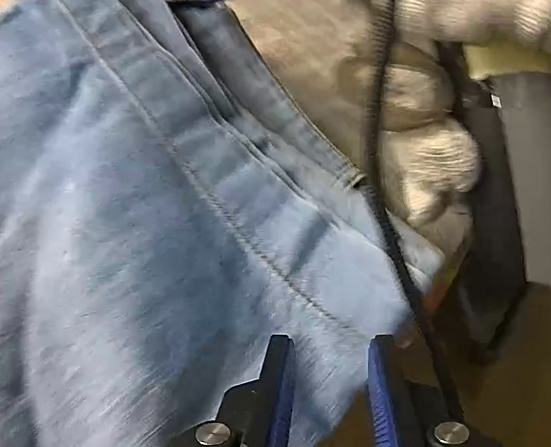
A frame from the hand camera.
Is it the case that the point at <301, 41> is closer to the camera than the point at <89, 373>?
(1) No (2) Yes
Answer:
(1)
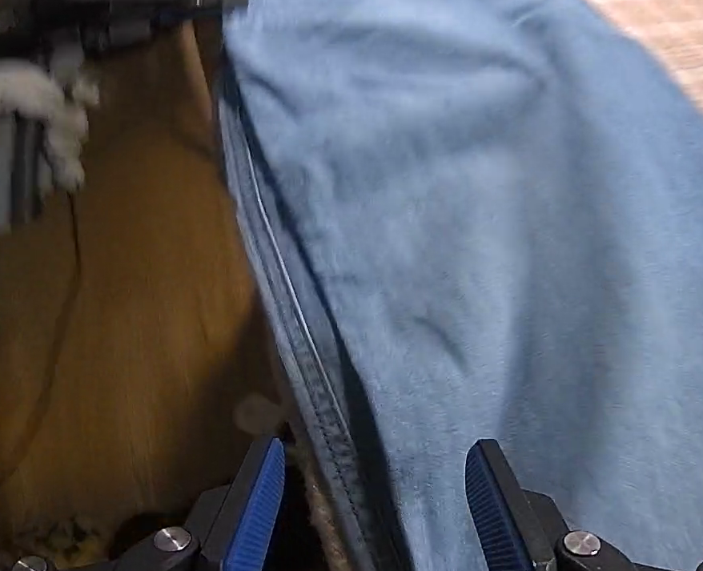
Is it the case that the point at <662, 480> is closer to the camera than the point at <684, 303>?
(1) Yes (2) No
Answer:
(1)
